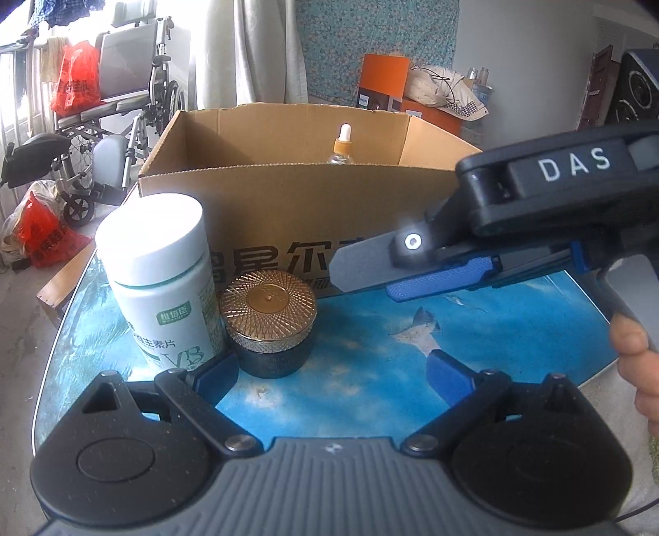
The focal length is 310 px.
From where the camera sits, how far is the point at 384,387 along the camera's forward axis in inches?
7.82

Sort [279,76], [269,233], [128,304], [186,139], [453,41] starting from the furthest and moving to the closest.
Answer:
1. [453,41]
2. [279,76]
3. [186,139]
4. [269,233]
5. [128,304]

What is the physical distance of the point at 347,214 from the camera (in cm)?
21.2

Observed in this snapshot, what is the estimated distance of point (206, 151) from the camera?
0.34 meters

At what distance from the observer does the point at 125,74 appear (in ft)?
3.61

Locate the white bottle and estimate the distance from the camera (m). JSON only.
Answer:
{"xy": [160, 280], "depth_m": 0.113}

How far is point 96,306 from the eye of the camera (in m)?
0.21

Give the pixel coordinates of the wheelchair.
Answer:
[123, 95]

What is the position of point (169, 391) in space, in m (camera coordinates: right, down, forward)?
(-0.050, 0.033, 0.081)

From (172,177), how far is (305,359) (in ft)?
0.47

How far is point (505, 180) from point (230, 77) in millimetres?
1388

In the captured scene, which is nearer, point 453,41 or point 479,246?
point 479,246

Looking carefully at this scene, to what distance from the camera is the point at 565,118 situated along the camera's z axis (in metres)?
2.37

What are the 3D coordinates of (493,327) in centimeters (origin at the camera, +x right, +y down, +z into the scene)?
(14.8, 4.1, 25.7)

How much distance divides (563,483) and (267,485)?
5.8 centimetres

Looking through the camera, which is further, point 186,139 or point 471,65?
point 471,65

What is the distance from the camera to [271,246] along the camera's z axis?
209mm

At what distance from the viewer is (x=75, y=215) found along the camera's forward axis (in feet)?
3.50

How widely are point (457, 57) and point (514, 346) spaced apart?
99.86 inches
